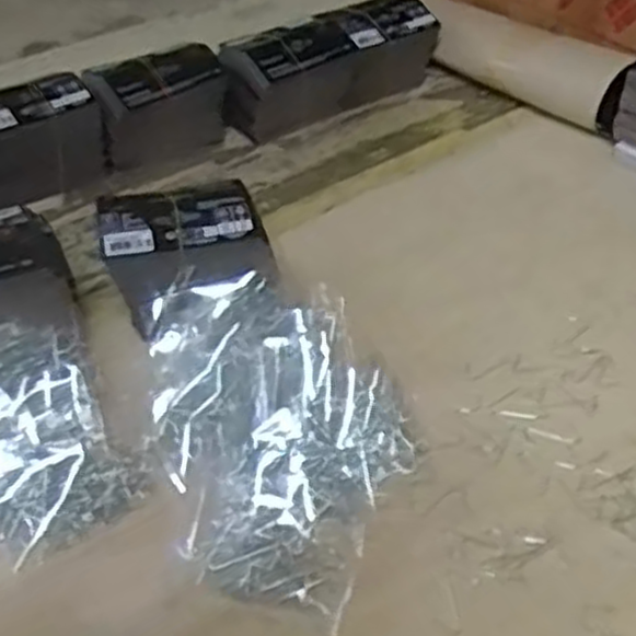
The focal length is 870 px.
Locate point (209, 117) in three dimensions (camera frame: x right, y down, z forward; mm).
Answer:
(-91, -168, 724)

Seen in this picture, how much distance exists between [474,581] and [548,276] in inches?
9.92

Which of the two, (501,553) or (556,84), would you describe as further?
(556,84)

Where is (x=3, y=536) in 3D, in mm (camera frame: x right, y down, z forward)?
(-163, 113, 462)

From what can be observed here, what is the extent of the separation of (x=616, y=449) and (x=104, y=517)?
0.291 metres

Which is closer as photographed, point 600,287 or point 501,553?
point 501,553

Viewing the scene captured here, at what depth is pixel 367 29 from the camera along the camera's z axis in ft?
2.528

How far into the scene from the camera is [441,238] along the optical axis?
25.87 inches

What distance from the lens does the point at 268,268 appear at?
1.789 feet

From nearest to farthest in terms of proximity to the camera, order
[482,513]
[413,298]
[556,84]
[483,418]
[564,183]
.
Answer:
1. [482,513]
2. [483,418]
3. [413,298]
4. [564,183]
5. [556,84]

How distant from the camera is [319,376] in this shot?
0.513 meters

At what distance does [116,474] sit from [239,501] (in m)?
0.071

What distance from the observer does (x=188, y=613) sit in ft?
1.435

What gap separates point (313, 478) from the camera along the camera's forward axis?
480 millimetres

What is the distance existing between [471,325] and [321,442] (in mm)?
151

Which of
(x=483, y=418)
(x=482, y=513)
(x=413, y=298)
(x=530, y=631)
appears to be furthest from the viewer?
(x=413, y=298)

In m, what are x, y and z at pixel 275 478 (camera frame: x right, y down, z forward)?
(-0.023, 0.086, 0.476)

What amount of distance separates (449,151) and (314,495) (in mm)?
387

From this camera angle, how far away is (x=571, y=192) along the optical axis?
0.699 m

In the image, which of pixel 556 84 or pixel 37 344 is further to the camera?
pixel 556 84

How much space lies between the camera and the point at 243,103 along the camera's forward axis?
72.8 cm

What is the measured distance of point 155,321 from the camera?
53.7cm

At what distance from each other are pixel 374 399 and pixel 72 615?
19.1 centimetres
